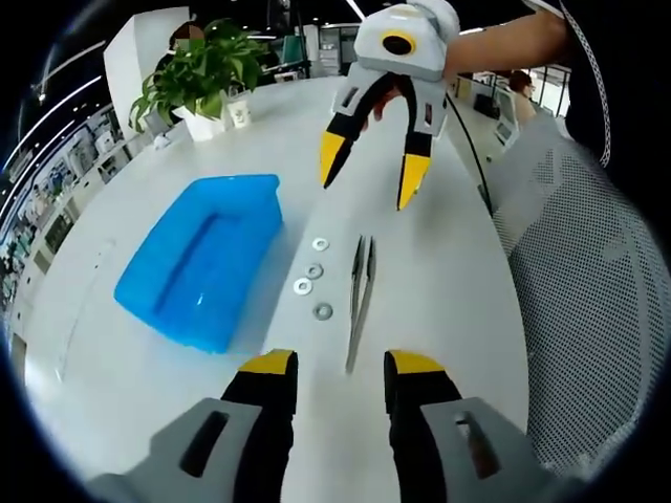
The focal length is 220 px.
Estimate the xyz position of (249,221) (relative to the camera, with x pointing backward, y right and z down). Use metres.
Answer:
(-0.165, -0.072, -0.025)

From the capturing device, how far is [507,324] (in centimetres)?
14.1

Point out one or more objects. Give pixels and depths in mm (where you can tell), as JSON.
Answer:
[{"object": "washers", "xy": [301, 286], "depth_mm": 181}, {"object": "mesh chair", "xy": [587, 272]}, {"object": "tweezers", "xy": [359, 299], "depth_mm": 171}]

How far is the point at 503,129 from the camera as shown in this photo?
1.37 m

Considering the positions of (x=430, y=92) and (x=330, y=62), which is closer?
(x=430, y=92)

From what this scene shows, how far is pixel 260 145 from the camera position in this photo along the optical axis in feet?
1.26

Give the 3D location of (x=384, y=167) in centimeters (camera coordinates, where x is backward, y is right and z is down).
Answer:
(-29.9, 6.5, -12.4)

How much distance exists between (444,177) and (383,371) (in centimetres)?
26.7

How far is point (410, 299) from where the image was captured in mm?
167

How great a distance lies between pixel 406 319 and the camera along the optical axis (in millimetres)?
157

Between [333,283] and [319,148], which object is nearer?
[333,283]

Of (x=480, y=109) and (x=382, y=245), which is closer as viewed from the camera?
(x=382, y=245)

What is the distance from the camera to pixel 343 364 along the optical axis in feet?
0.45

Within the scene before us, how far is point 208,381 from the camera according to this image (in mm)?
126

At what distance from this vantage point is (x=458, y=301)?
0.16 metres

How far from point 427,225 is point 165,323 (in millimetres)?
280

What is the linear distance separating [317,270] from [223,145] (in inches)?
16.87

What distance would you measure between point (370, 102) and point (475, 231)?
171 mm
